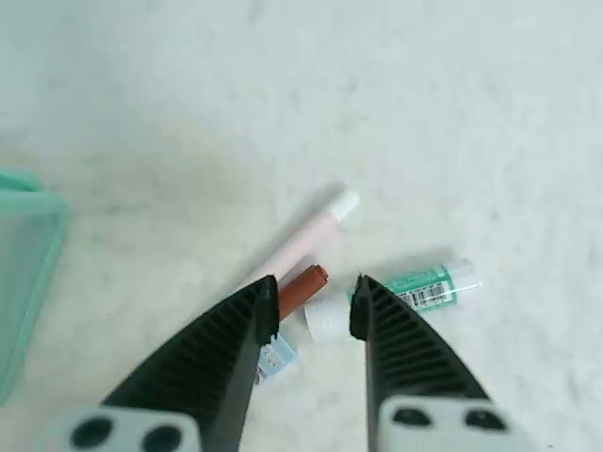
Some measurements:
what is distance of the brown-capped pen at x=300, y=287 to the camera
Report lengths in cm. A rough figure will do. roughly 22 cm
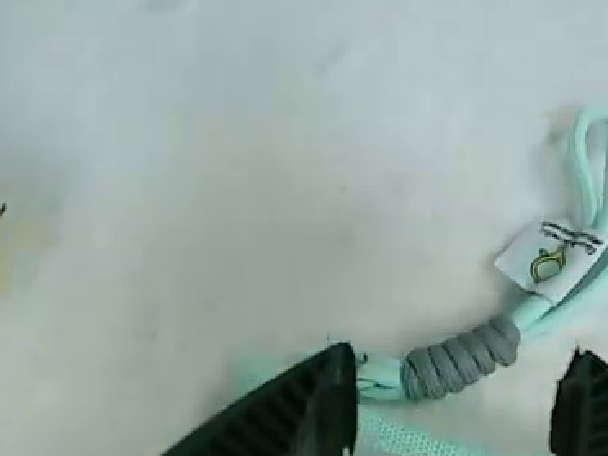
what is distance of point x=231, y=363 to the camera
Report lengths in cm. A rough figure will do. roughly 26 cm
